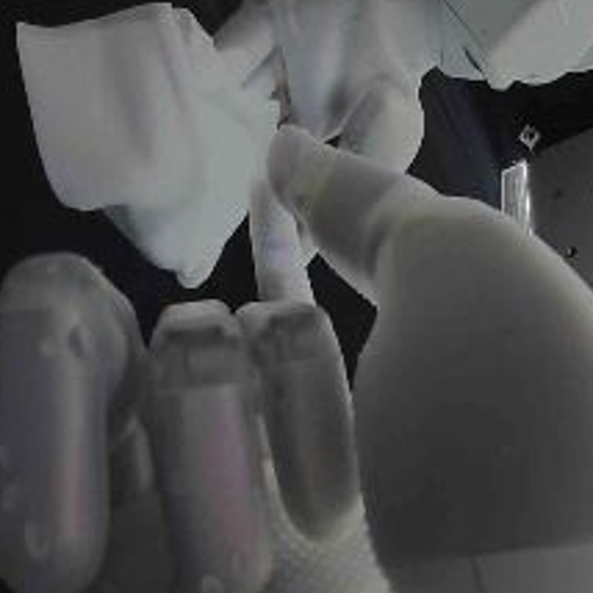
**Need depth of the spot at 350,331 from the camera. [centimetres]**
Around 95.6 cm.

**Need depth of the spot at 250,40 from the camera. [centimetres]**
Around 16.1 cm.

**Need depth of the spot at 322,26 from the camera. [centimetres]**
Around 16.5 cm.

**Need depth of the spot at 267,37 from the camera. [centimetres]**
Around 16.4 cm.

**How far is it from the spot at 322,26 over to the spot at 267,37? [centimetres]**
Somewhere around 2.8 cm.

